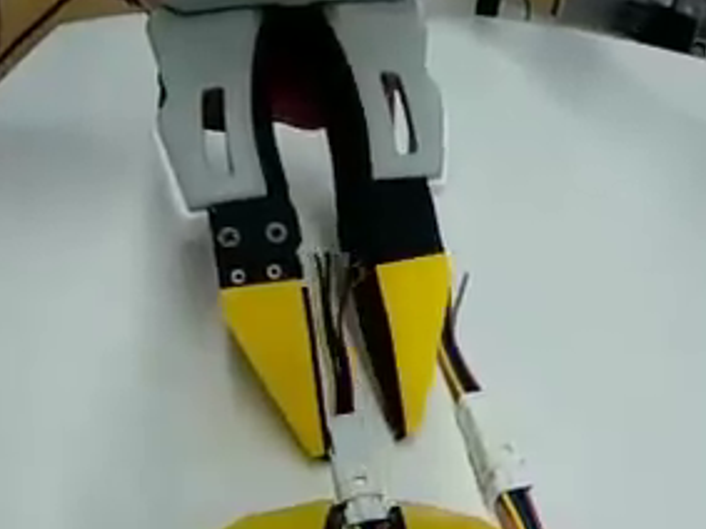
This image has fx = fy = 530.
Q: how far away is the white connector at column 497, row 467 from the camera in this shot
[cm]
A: about 12.7 centimeters
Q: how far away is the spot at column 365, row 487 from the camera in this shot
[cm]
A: about 12.5 centimeters
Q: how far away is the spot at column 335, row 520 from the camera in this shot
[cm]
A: about 10.2 centimeters
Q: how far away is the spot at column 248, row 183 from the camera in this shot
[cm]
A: about 13.4 centimeters
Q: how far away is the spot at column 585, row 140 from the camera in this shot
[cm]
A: about 31.5 centimeters
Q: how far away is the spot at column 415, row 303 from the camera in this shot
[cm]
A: about 13.8 centimeters
